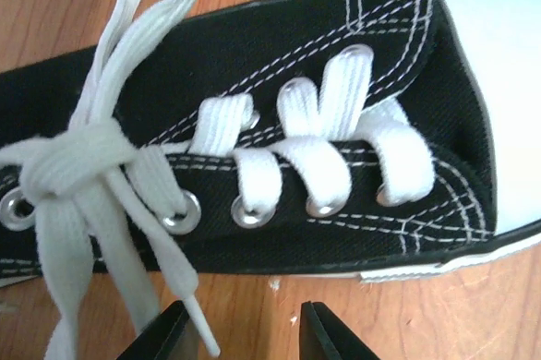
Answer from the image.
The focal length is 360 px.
Q: Does the knot seen at (68, 160) fall inside the right half of the frame?
A: no
Q: If the gripper moves right in the camera's view, relative to the metal eyelet seen at (13, 220) is it heading away from it or toward it?
A: away from it
Q: Taking x as the pixel column, increasing rightward, which object would argmax over x return: the shoe seen at (384, 175) or the metal eyelet seen at (13, 220)?
A: the shoe
Q: To push the knot seen at (68, 160) off the farther of the photo's left and right edges, which side of it do I poke, right or left?
A: left
Q: Once the photo is flipped left to right, which side of the frame holds the shoe seen at (384, 175), left or right?
A: left
